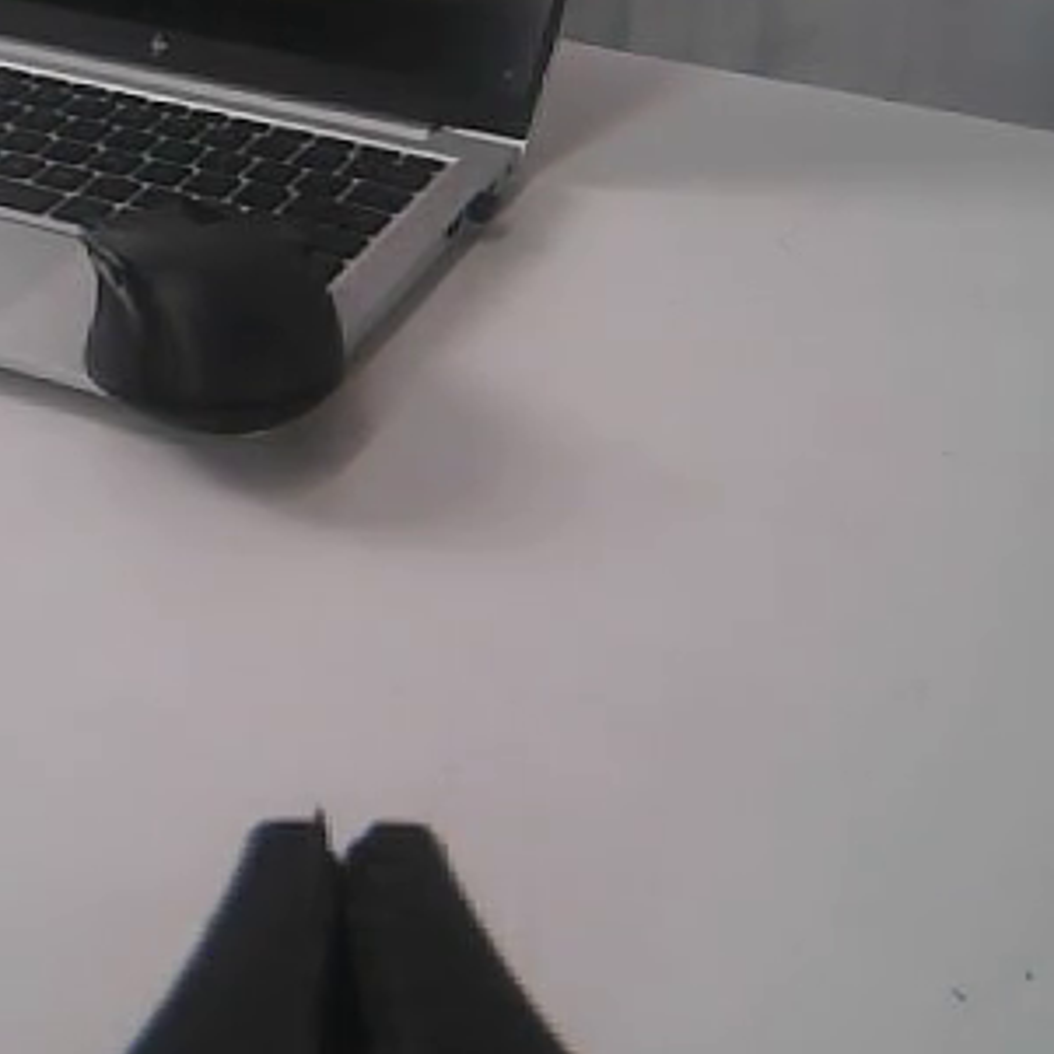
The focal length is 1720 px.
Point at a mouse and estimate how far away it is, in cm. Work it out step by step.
Position in the image: (211, 320)
Endpoints: (92, 320), (337, 320)
Size in pixels = 337 - 92 = 245 px
True size ≈ 6.5 cm
Distance from the camera = focal length * true size / size in pixels = 1720 * 6.5 / 245 = 45.6 cm
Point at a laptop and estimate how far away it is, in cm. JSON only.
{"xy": [152, 40], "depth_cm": 64.7}
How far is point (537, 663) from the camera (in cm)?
39.6
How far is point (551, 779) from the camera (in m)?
0.364
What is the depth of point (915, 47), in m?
0.777
